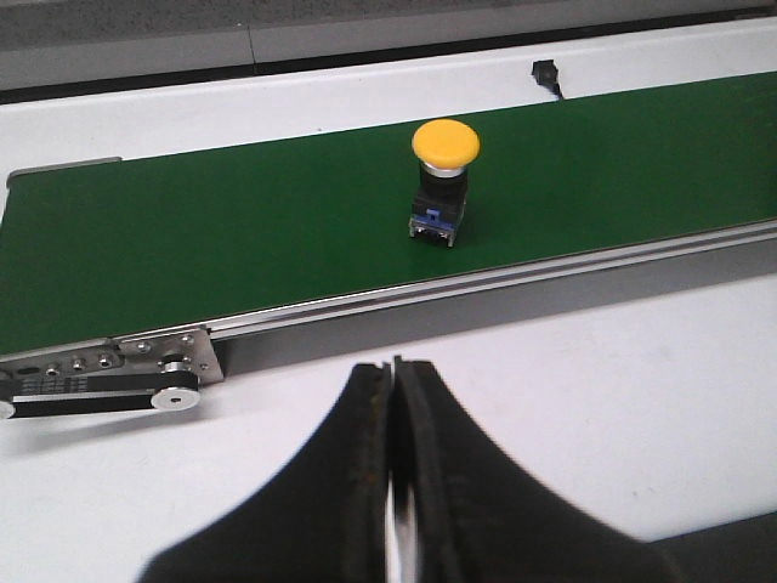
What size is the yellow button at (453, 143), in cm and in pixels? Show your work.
Actual size ~ 3.7 cm
Edge pixels: (412, 143), (478, 143)
Size in pixels = 478 - 412 = 66 px
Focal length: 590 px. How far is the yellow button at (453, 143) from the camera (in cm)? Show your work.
Distance from the camera = focal length * actual size / size in pixels = 590 * 3.7 / 66 = 33.1 cm
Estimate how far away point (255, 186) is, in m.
0.420
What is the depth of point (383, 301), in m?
0.377
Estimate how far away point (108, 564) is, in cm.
33.5
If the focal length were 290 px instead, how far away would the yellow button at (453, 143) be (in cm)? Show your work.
Distance from the camera = focal length * actual size / size in pixels = 290 * 3.7 / 66 = 16.3 cm
